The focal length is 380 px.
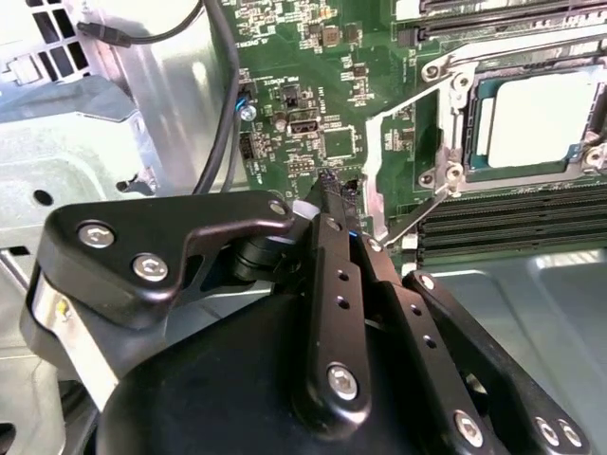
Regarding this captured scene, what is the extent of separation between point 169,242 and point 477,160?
0.539 feet

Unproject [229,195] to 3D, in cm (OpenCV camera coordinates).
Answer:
(-2.1, -0.9, 10.9)

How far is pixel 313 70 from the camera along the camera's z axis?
0.565ft

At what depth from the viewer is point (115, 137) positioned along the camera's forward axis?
106 millimetres

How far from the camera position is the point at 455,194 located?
205 mm

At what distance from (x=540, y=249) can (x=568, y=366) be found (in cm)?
7.7

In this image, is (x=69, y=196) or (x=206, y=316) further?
(x=206, y=316)

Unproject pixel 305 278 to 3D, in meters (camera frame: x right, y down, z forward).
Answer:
(0.001, 0.013, 0.097)

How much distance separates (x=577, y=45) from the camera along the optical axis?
0.532 ft

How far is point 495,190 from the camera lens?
8.06 inches

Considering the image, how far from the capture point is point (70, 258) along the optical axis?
0.225ft

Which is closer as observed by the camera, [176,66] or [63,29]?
[63,29]

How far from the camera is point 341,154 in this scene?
0.643 feet

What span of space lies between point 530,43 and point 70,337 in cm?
19.8

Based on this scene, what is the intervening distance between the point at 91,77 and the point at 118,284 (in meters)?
0.107

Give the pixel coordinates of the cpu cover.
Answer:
[457, 127]

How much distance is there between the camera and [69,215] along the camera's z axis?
2.98 inches

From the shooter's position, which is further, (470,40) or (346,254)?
(470,40)
